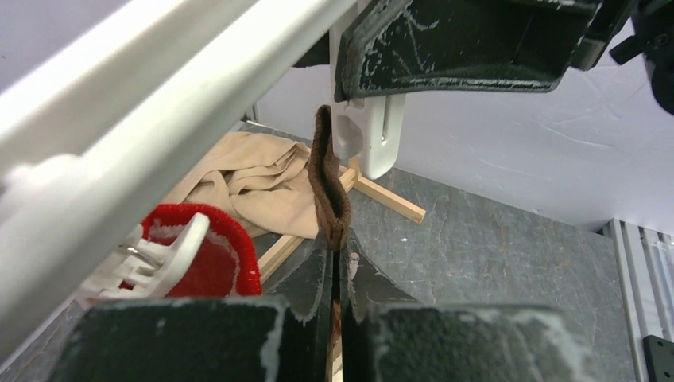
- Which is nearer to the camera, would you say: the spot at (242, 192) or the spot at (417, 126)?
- The spot at (242, 192).
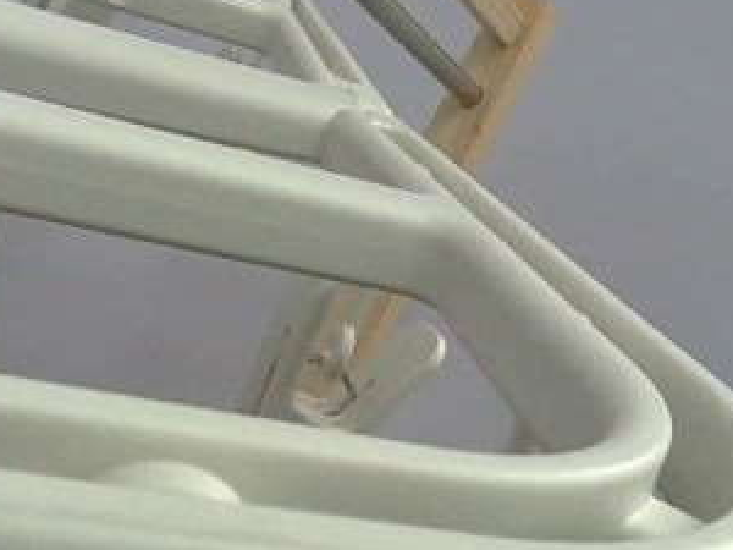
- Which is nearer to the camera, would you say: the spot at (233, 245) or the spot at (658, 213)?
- The spot at (233, 245).
